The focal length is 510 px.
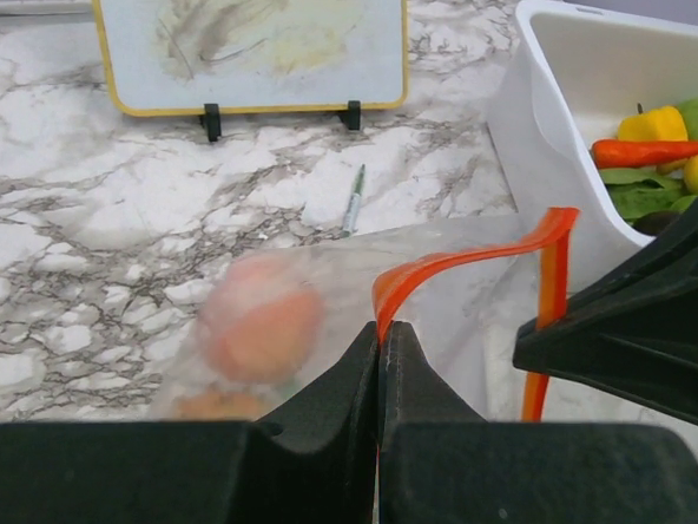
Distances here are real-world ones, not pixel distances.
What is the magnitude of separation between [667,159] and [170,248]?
567 mm

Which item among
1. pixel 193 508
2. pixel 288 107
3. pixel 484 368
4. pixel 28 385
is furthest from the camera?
pixel 288 107

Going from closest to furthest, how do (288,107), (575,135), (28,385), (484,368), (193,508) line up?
1. (193,508)
2. (28,385)
3. (575,135)
4. (484,368)
5. (288,107)

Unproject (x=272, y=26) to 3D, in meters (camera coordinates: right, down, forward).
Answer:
(-0.073, -0.231, 0.515)

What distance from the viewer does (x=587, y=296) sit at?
192mm

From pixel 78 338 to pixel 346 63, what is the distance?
0.36 meters

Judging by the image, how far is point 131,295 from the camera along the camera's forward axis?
0.44 metres

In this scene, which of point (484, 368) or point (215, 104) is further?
point (215, 104)

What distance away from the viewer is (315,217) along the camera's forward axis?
513mm

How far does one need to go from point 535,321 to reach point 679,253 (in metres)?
0.06

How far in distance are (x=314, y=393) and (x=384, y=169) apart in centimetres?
48.9

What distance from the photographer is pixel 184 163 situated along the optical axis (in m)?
0.51

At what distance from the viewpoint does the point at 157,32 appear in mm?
486

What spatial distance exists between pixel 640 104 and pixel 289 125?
1.605 ft

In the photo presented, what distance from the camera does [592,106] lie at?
0.66 metres

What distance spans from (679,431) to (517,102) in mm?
384

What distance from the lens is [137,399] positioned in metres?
0.40

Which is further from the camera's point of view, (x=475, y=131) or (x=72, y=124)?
(x=475, y=131)

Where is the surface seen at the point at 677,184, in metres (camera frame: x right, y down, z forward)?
(0.403, -0.095, 0.582)

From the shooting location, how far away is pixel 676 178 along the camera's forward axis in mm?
593

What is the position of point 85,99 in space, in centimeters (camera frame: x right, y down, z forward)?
(-25.2, -15.6, 52.5)

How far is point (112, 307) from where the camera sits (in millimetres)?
433

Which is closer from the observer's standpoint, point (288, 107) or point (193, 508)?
point (193, 508)
